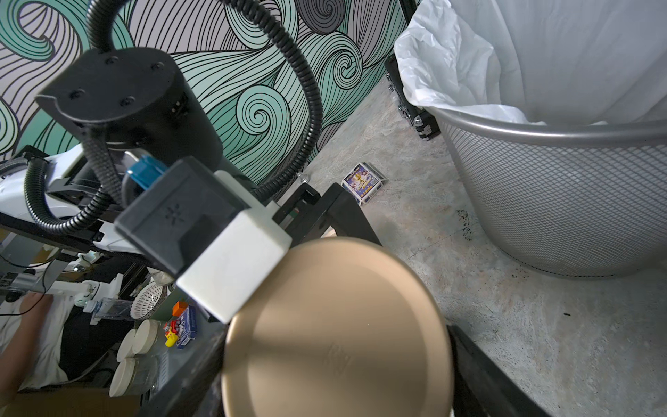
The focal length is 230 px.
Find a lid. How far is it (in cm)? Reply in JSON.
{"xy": [337, 346], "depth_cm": 7.5}
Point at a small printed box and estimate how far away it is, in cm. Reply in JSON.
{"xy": [362, 181], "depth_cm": 56.0}
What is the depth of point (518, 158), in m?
0.153
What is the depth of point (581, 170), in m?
0.139
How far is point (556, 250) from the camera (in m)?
0.242
